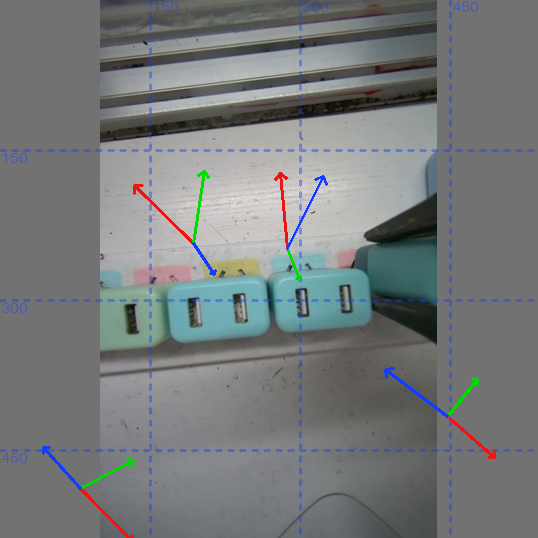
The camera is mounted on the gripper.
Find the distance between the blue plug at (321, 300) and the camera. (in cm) 8.3 cm
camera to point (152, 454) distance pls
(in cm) 15.2 cm
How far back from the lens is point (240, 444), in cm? 15.4 cm
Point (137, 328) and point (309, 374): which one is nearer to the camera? point (137, 328)
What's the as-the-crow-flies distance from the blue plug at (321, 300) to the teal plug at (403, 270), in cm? 3.2 cm
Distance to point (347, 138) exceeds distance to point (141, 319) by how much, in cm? 8.1 cm
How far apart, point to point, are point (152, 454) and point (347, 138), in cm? 30.0 cm
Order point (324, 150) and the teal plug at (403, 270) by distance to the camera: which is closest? the teal plug at (403, 270)
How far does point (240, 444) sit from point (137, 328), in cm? 14.2 cm
